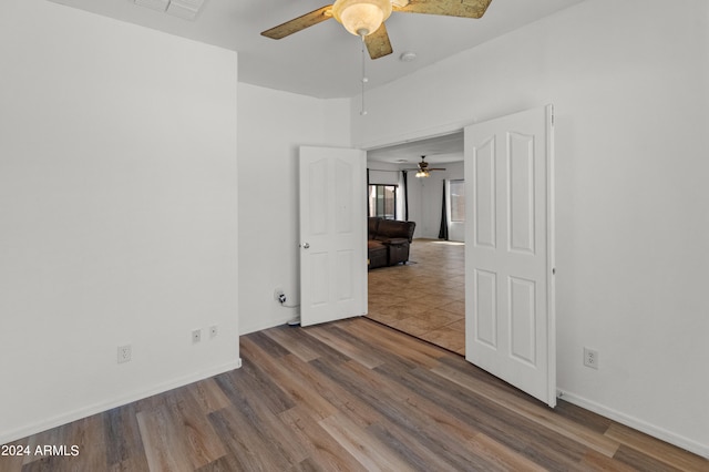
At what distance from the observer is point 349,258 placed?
4043 mm

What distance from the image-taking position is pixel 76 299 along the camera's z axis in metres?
2.22

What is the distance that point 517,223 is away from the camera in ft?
7.91

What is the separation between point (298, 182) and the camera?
3.91 meters

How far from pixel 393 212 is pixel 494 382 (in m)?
9.47

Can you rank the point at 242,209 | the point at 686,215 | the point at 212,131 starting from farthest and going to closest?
1. the point at 242,209
2. the point at 212,131
3. the point at 686,215

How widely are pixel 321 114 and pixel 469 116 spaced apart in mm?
1896

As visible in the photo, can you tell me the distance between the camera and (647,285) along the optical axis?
198 centimetres

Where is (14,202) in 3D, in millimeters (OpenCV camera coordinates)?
(-2068, -206, 2021)

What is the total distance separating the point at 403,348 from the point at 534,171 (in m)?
1.94

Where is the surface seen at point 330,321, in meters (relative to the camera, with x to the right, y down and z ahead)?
(-0.28, 1.02, 3.94)

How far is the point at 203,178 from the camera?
273 cm

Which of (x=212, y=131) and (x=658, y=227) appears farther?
(x=212, y=131)

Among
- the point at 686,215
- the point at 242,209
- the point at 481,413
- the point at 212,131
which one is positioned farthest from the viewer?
the point at 242,209

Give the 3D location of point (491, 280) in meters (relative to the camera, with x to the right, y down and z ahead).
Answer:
(1.09, 0.36, 2.65)

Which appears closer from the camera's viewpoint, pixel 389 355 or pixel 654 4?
pixel 654 4

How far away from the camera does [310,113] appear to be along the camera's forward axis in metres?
3.98

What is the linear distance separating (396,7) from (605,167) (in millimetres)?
1637

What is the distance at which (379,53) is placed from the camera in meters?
2.00

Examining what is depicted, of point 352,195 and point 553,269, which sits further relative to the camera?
point 352,195

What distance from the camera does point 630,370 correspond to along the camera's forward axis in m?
2.04

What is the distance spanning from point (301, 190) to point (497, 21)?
91.9 inches

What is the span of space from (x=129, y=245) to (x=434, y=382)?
2.50 meters
